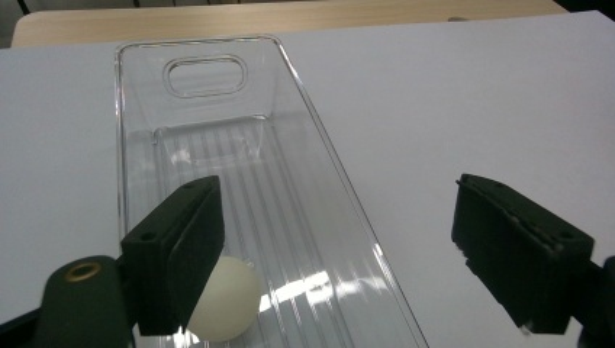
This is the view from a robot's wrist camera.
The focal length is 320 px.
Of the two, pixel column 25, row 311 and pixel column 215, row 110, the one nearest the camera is pixel column 25, row 311.
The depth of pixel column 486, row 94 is 333mm.
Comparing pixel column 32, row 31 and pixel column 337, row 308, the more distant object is pixel column 32, row 31.
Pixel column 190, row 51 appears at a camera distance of 203mm.
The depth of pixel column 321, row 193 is 233mm.
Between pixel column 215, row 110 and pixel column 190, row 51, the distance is 55mm.
